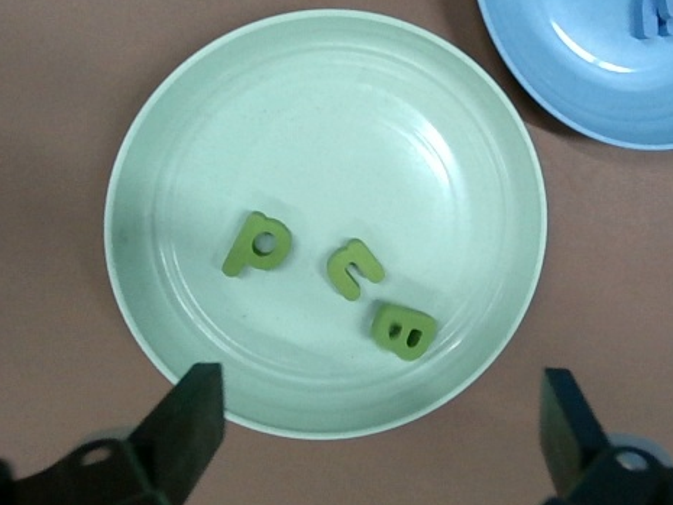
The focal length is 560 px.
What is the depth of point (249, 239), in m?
0.255
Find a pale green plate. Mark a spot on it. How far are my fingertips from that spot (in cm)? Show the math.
Where the fingertips would meet: pixel (383, 396), depth ≈ 16.4 cm
Pale green plate: pixel (337, 123), depth ≈ 26.5 cm
Forward = object depth - fingertip depth = 26.5 - 16.4 = 10.1 cm
Right of the fingertips ≈ -2.8 cm
Down from the fingertips ≈ -9.1 cm
Straight-line distance = sqrt(forward^2 + right^2 + down^2) = sqrt(10.1^2 + (-2.8)^2 + (-9.1)^2) = 13.9 cm
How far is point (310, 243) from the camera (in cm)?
27.0
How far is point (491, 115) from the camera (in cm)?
26.6
